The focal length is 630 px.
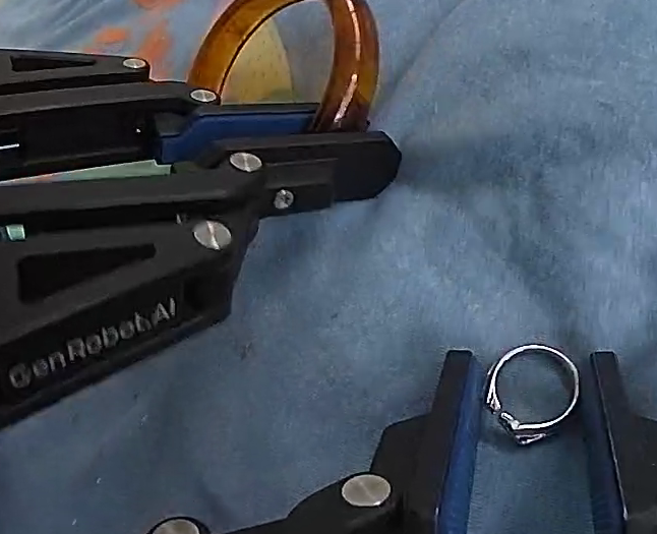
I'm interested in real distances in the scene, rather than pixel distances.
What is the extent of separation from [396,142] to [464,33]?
1.49 inches

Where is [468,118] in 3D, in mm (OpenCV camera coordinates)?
(33, -36, 145)

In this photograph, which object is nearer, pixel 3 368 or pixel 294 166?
pixel 3 368

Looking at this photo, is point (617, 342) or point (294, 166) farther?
point (294, 166)

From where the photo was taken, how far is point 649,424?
0.087m

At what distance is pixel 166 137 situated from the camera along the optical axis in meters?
0.147

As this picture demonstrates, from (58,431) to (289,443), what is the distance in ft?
0.296

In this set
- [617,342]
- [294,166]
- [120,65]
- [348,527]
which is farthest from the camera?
[120,65]

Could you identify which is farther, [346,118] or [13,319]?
[346,118]

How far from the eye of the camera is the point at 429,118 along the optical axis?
0.152 metres

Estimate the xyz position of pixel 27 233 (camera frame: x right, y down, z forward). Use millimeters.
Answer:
(-55, -5, 104)

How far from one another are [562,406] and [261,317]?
0.076 metres

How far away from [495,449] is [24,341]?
0.083m

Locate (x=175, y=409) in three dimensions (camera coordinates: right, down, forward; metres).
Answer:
(-0.041, 0.036, 0.158)

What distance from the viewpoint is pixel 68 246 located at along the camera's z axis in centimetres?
10.1

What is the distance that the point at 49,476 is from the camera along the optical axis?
0.173 m

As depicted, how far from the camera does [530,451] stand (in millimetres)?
107

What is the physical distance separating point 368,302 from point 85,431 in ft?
0.325

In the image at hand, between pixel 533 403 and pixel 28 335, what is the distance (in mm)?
87

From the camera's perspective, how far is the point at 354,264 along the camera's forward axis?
0.145m

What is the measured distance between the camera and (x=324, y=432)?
131 millimetres

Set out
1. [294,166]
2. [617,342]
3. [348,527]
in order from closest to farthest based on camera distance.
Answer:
[348,527], [617,342], [294,166]

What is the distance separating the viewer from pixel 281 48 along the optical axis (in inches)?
7.96
